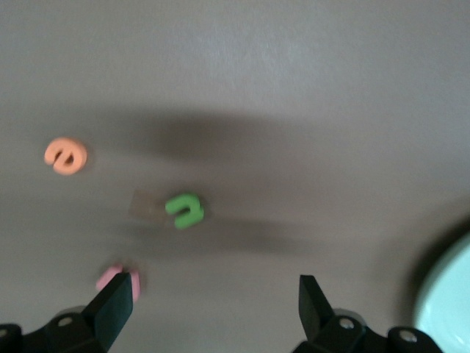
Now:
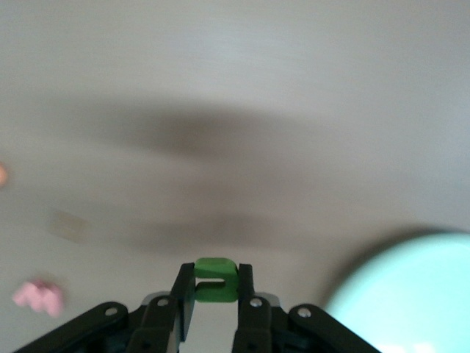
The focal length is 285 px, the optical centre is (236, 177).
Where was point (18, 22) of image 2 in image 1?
out of view
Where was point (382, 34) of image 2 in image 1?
out of view
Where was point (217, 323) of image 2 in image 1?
hidden
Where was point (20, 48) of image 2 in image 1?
[115, 23]
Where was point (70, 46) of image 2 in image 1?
[165, 18]
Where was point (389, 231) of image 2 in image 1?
out of view
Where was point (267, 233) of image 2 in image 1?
[358, 209]
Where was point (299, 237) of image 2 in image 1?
[391, 213]
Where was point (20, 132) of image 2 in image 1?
[110, 111]
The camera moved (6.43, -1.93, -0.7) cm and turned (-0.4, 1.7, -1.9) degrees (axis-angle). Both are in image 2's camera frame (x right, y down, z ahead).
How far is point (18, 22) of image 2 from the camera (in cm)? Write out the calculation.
Same point in image 1: out of view, so can't triangulate
Estimated depth ≈ 18.8 cm
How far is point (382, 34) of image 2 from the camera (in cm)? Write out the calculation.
Same point in image 1: out of view, so can't triangulate
Estimated depth ≈ 19.8 cm
